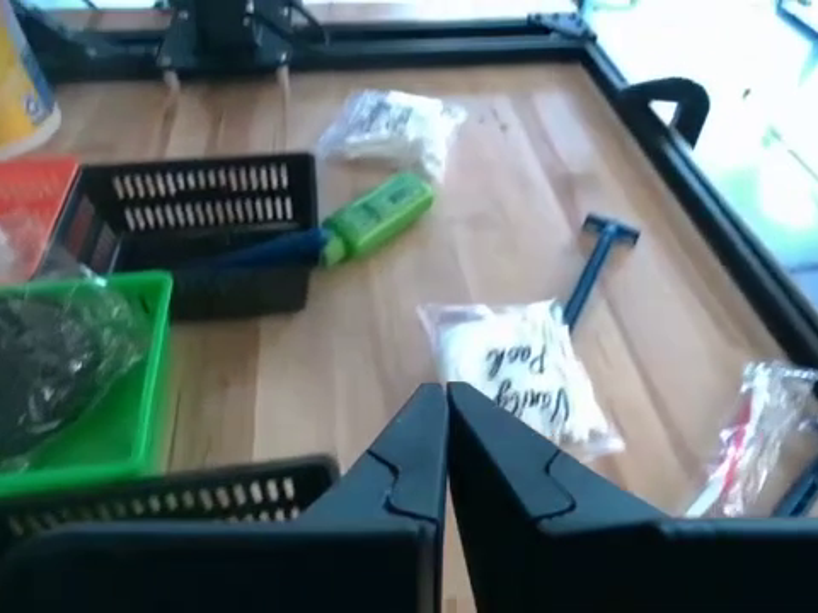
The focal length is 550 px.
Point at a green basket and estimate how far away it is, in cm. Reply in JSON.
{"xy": [106, 450], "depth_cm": 28.2}
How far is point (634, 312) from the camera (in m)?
0.355
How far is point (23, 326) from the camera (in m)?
0.274
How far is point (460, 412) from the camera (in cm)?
8.8
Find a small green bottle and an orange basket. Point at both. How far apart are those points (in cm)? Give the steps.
Small green bottle: at (382, 213), depth ~ 37.9 cm
Orange basket: at (23, 186), depth ~ 36.1 cm
Offset in the image plane ~ 23.8 cm
Depth offset = 37.9 - 36.1 = 1.8 cm
Total distance = sqrt(offset in the image plane**2 + depth offset**2) = sqrt(23.8**2 + 1.8**2) = 23.9 cm
